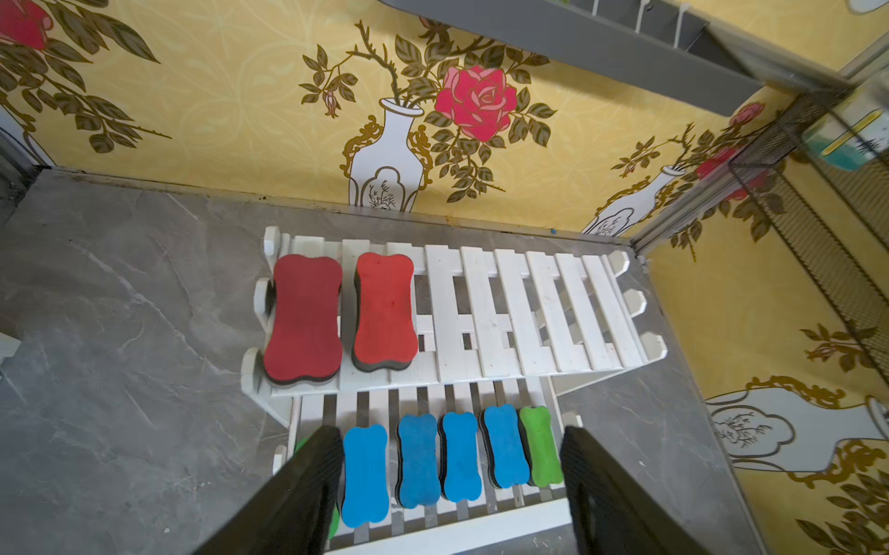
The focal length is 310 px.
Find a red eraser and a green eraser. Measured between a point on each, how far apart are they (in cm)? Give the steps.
Red eraser: at (303, 353), depth: about 16.9 cm
Green eraser: at (541, 453), depth: about 32.3 cm
Offset in the image plane: about 22.4 cm
Depth offset = 32.3 - 16.9 = 15.4 cm
Distance = sqrt(offset in the image plane^2 + depth offset^2) = sqrt(22.4^2 + 15.4^2) = 27.2 cm
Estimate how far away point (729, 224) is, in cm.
64.7
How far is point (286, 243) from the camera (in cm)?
21.4
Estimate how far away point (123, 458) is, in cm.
34.2
